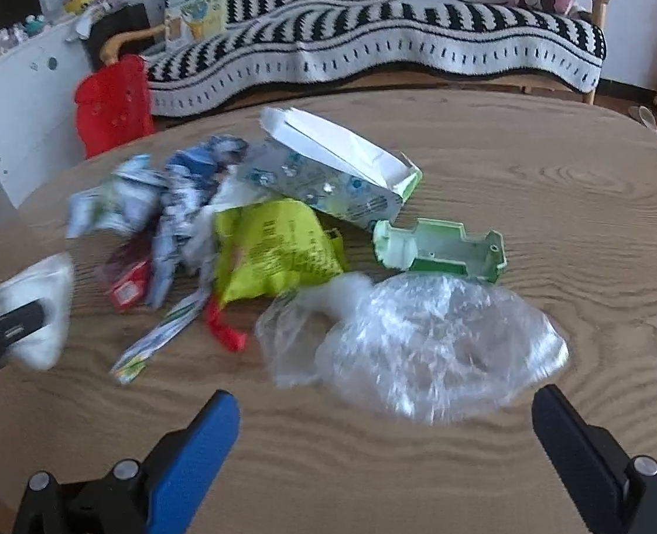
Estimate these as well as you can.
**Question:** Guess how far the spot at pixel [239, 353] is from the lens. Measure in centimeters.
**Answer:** Maybe 20.7 centimeters.

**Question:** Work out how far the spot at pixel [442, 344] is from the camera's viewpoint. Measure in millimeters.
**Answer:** It's 175 millimeters away.

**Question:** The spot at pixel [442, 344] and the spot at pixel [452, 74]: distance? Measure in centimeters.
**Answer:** Around 91.7 centimeters.

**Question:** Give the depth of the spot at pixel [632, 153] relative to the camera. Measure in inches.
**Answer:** About 11.0 inches.

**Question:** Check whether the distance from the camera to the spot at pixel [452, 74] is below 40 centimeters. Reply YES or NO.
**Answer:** NO

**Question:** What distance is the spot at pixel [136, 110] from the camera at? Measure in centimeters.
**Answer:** The depth is 90.9 centimeters.

